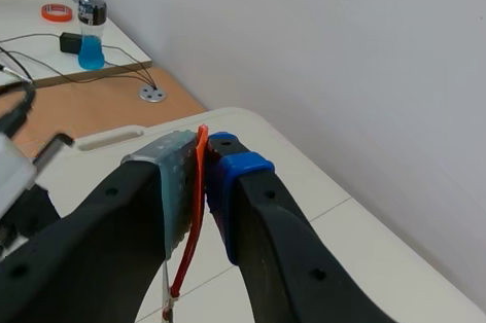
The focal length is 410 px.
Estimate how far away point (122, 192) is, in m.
0.09
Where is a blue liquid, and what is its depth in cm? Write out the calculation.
Location: (90, 59)
Edge pixels: (91, 36), (91, 69)
Span in pixels = 69 - 36 = 33 px
Actual span ≈ 8.8 cm
Depth = focal length · actual span / span in pixels = 410 · 8.8 / 33 = 109.3 cm
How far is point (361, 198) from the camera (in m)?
0.79
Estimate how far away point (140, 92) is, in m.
1.08
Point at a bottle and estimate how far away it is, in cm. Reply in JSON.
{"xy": [93, 7], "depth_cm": 98.8}
